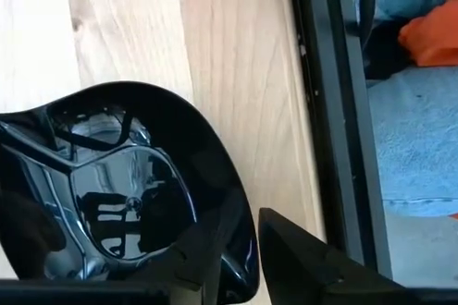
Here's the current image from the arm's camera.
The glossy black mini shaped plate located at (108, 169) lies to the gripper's left.
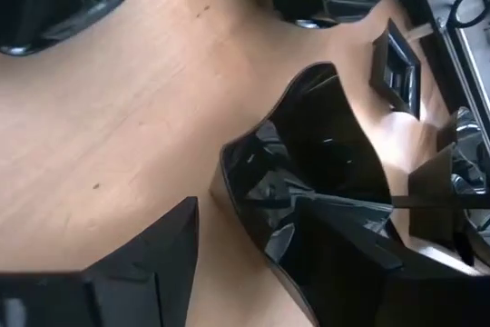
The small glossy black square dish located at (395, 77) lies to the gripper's right.
